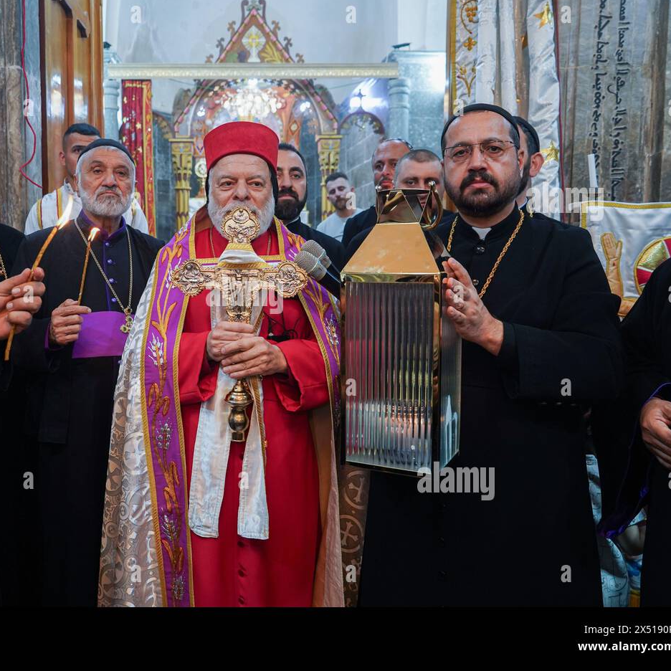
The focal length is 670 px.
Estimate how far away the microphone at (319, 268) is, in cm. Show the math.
Edge pixels: (299, 248), (341, 287)
Physical size across the line of sight: about 21.2 cm
Apparent size = sqrt((341 - 299)^2 + (287 - 248)^2) = 57 px
Depth = focal length * physical size / apparent size = 670 * 21.2 / 57 = 249.2 cm
